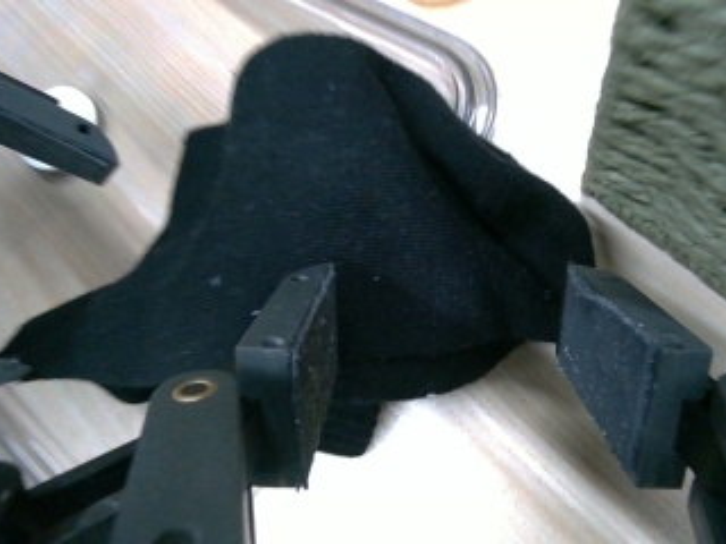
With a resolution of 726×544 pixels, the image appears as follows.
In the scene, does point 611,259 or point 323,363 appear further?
point 611,259

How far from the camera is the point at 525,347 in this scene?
137mm

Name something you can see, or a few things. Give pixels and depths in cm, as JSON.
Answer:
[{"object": "sock", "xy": [382, 227], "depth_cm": 10.6}]

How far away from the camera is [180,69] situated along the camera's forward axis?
0.658 feet

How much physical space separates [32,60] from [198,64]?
0.086 m

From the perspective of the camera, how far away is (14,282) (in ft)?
0.661

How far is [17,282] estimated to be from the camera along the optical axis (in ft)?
0.660

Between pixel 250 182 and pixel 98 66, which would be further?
pixel 98 66

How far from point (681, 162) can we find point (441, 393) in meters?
0.080

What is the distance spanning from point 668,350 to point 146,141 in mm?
192

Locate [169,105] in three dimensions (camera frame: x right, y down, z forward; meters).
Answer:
(-0.075, -0.065, 0.198)

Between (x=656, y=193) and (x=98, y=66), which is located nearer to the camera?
(x=656, y=193)

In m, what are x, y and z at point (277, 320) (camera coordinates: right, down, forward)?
(-0.013, 0.008, 0.079)

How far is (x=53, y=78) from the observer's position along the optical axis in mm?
222

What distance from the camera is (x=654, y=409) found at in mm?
67

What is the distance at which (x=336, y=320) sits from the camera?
106 millimetres

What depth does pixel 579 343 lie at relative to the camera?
3.49 inches

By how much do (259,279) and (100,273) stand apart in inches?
4.34
